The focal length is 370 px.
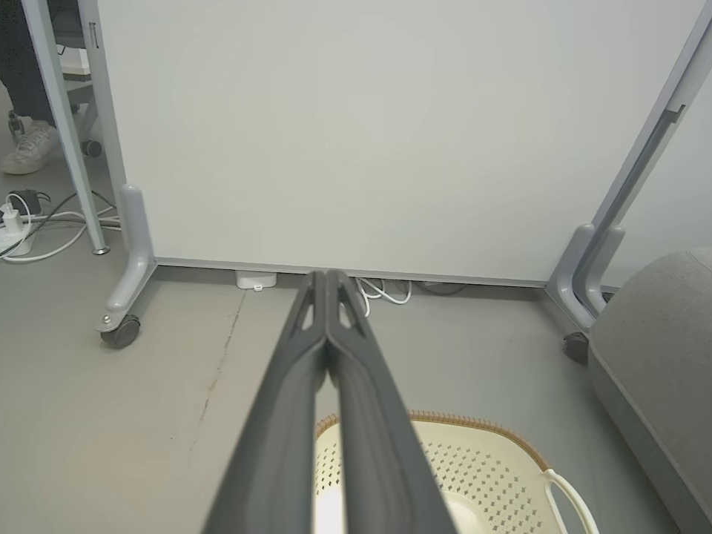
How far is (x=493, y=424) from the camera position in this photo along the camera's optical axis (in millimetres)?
469

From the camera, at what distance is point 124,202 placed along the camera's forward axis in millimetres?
684

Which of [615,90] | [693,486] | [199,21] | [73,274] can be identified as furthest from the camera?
[73,274]

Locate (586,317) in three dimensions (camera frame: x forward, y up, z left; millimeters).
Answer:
(831, -113, -514)

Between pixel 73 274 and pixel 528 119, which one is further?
pixel 73 274

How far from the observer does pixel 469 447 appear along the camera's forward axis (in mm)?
489

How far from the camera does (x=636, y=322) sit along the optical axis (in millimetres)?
592

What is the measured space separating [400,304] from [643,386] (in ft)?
1.539

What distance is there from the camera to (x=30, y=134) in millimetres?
1224

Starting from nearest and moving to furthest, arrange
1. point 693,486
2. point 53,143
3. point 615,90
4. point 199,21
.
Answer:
1. point 693,486
2. point 199,21
3. point 615,90
4. point 53,143

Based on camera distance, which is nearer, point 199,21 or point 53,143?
point 199,21

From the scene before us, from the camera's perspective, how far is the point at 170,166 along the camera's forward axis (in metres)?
0.664

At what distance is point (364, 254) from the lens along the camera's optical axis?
32.31 inches

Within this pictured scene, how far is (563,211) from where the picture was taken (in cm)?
80.0

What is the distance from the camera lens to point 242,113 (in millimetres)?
622

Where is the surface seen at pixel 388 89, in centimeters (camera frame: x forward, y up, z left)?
(62.1, 30.8, -5.7)

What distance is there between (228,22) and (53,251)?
73.6 cm

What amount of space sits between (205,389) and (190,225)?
0.333 m

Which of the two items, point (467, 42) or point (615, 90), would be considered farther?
point (615, 90)

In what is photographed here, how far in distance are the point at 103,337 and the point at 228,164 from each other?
0.401 m

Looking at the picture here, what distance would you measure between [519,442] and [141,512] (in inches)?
19.65

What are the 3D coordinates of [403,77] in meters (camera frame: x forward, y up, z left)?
(0.612, 0.324, -0.082)

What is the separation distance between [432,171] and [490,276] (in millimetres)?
320
